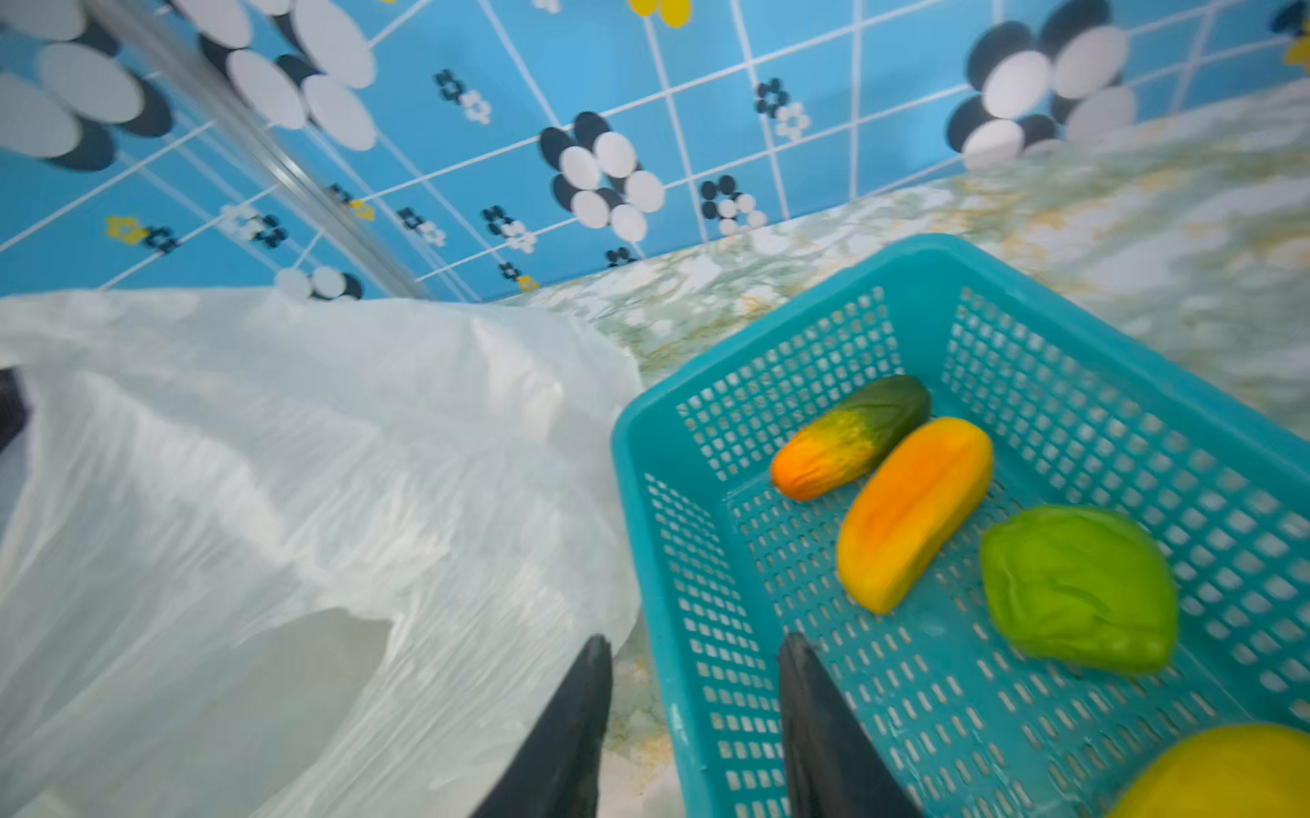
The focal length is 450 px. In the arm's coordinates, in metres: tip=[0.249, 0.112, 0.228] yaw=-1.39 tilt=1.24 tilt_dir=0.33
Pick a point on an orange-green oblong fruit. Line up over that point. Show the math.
Orange-green oblong fruit: at (850, 435)
Going straight down, the gripper lands at: (844, 770)
Offset right in the image: about 0.049 m
Offset up in the image: about 0.165 m
Image right, in the arm's axes = (cos(yaw), sin(yaw)) = (cos(-1.39), sin(-1.39)) = (0.180, -0.984)
Image up, in the arm's axes = (-sin(yaw), cos(yaw)) = (0.984, 0.180)
Move = offset right * image right + offset up * image up = 0.049 * (0.180, -0.984) + 0.165 * (0.984, 0.180) = (0.171, -0.019) m
Target = tip + move = (0.249, 0.112) + (0.171, -0.019) = (0.420, 0.093) m
Distance to move = sqrt(0.171^2 + (-0.019)^2) = 0.172 m
Lined up before moving (within 0.02 m)? 0.172 >= 0.02, so no
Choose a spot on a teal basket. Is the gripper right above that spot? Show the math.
Teal basket: at (638, 440)
Going straight down, the gripper lands at: (844, 770)
Offset right in the image: about -0.087 m
Offset up in the image: about 0.168 m
Image right, in the arm's axes = (cos(yaw), sin(yaw)) = (cos(-1.39), sin(-1.39)) = (0.180, -0.984)
Image up, in the arm's axes = (-sin(yaw), cos(yaw)) = (0.984, 0.180)
Move = offset right * image right + offset up * image up = -0.087 * (0.180, -0.984) + 0.168 * (0.984, 0.180) = (0.150, 0.116) m
Target = tip + move = (0.249, 0.112) + (0.150, 0.116) = (0.399, 0.228) m
Distance to move = sqrt(0.150^2 + 0.116^2) = 0.190 m
Lined up (within 0.02 m)? 0.190 >= 0.02, so no
